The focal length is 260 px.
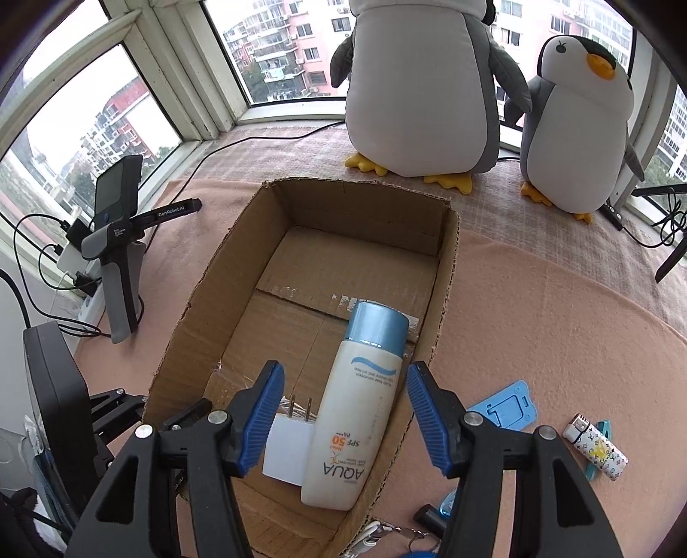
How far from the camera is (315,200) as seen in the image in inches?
8.95

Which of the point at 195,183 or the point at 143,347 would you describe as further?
the point at 195,183

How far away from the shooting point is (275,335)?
0.222 meters

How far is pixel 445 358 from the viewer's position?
19.1cm

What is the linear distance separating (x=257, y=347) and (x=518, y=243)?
27.0cm

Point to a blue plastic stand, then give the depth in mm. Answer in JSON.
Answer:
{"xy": [505, 406], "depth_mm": 161}

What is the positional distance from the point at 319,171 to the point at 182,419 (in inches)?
12.28

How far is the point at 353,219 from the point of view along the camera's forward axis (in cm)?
22.9

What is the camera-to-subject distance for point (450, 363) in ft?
0.621

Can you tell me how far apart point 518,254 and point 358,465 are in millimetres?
227

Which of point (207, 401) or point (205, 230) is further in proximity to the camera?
point (205, 230)

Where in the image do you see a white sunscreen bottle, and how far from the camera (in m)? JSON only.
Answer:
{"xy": [354, 422], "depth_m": 0.152}

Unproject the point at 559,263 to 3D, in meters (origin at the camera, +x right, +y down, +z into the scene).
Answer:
(0.218, -0.035, 0.203)

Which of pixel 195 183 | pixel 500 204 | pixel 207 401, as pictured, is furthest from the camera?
pixel 195 183

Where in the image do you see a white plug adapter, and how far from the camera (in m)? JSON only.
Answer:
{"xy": [285, 450], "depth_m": 0.156}

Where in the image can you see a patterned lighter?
(594, 450)

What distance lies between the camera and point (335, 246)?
24.6 centimetres

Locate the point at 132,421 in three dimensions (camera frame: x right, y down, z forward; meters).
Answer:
(-0.173, 0.101, 0.147)

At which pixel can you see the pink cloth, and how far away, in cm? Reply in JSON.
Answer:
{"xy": [536, 309], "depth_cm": 19.0}

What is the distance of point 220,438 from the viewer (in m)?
0.066

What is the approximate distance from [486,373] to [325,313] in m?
0.140

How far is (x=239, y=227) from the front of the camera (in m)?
0.207
